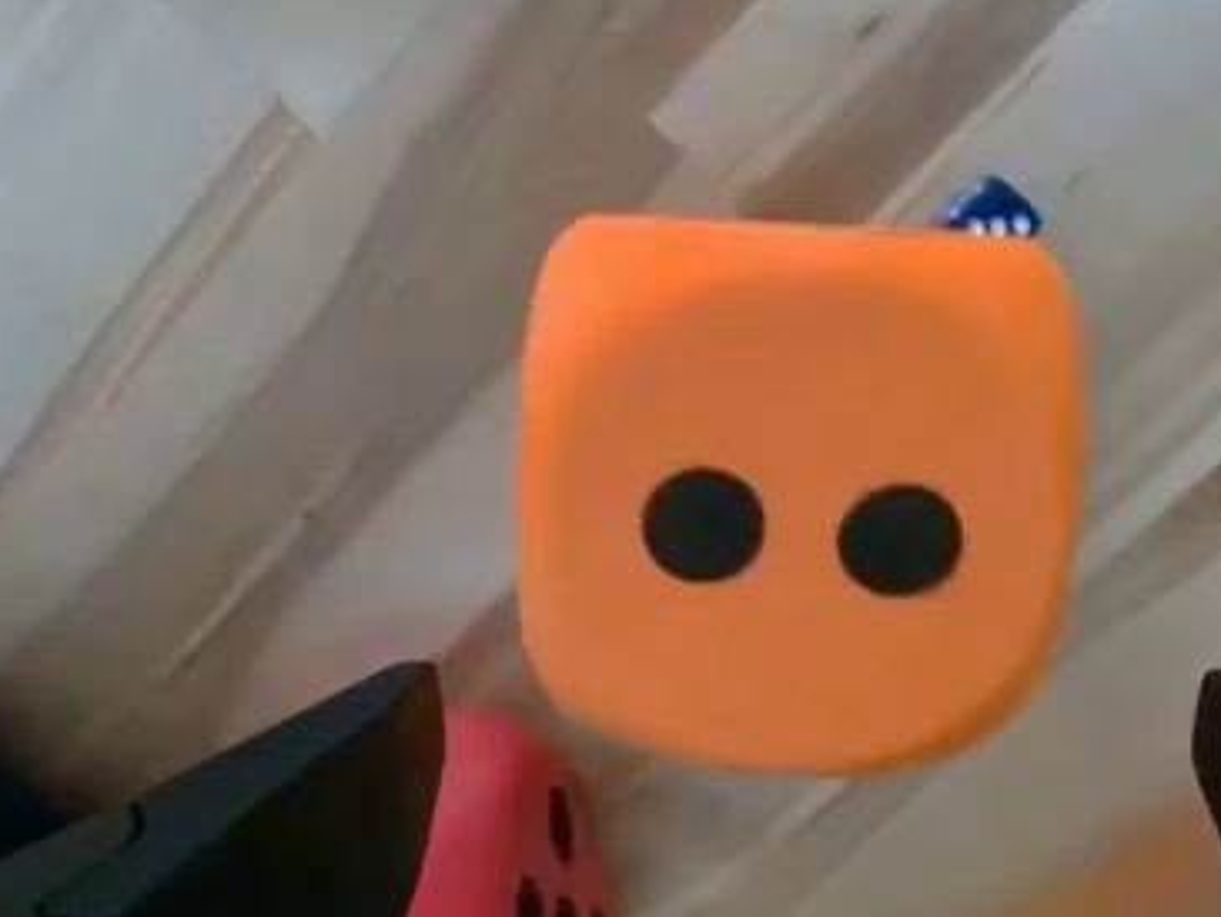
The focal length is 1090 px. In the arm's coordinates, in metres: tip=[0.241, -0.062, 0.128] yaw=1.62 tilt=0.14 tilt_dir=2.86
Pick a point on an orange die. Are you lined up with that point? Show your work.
Orange die: pixel (804, 486)
Where the gripper would land: (775, 603)
Error right in the picture ≈ 0.004 m
Error up in the picture ≈ 0.017 m
Picture right, in the arm's axes = (cos(yaw), sin(yaw)) = (cos(1.62), sin(1.62)) = (-0.049, 0.999)
Picture up, in the arm's axes = (-sin(yaw), cos(yaw)) = (-0.999, -0.049)
Move = error right × picture right + error up × picture up = 0.004 × (-0.049, 0.999) + 0.017 × (-0.999, -0.049) = (-0.017, 0.003) m
New position = tip + move = (0.241, -0.062) + (-0.017, 0.003) = (0.224, -0.059) m
Length of the move = √((-0.017)² + 0.003²) = 0.017 m
Lined up (within 0.02 m)? 0.017 < 0.02, so yes
